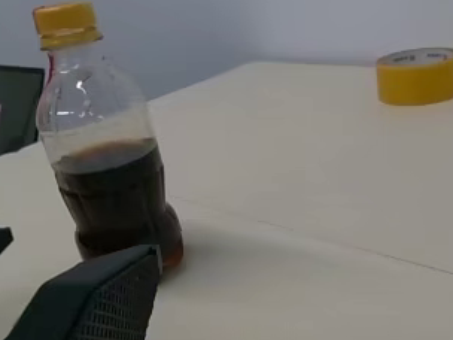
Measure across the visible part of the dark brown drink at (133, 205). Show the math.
Real size: about 5.0 cm
Edge pixels: (76, 222), (164, 197)
Apparent size = sqrt((164 - 76)^2 + (222 - 197)^2) = 91 px
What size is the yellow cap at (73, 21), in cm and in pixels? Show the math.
Real size: about 3.1 cm
Edge pixels: (35, 29), (95, 18)
Apparent size = sqrt((95 - 35)^2 + (29 - 18)^2) = 61 px
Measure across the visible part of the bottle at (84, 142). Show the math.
Real size: about 5.7 cm
Edge pixels: (47, 152), (151, 125)
Apparent size = sqrt((151 - 47)^2 + (152 - 125)^2) = 107 px
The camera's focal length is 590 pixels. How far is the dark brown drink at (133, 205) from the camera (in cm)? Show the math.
Depth = focal length * real size / apparent size = 590 * 5.0 / 91 = 32.4 cm
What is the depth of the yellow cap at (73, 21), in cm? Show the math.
Depth = focal length * real size / apparent size = 590 * 3.1 / 61 = 30.0 cm
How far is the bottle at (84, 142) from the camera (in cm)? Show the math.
Depth = focal length * real size / apparent size = 590 * 5.7 / 107 = 31.4 cm
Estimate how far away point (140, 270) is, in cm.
9.1
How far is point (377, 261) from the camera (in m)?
0.336
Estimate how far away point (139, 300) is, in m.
0.090
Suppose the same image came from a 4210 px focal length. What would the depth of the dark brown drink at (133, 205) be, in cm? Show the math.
Depth = focal length * real size / apparent size = 4210 * 5.0 / 91 = 231.3 cm
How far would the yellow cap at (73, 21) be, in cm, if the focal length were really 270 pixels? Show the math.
Depth = focal length * real size / apparent size = 270 * 3.1 / 61 = 13.7 cm
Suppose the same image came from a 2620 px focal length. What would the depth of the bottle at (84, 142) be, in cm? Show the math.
Depth = focal length * real size / apparent size = 2620 * 5.7 / 107 = 139.6 cm
